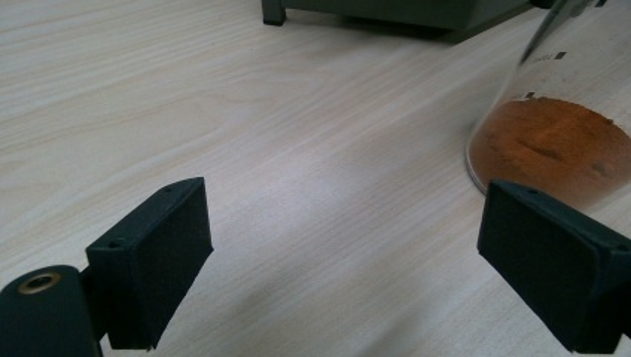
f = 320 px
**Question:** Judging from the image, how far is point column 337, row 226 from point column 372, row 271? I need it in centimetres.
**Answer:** I'd say 1.6 centimetres.

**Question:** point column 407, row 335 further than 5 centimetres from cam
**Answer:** yes

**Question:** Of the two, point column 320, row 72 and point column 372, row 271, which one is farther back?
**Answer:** I think point column 320, row 72.

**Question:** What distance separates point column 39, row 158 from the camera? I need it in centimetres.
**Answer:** Its depth is about 9.6 centimetres.

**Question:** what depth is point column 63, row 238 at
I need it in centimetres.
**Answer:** It's roughly 8.2 centimetres from the lens.

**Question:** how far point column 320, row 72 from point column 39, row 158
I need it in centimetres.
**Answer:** Around 10.1 centimetres.

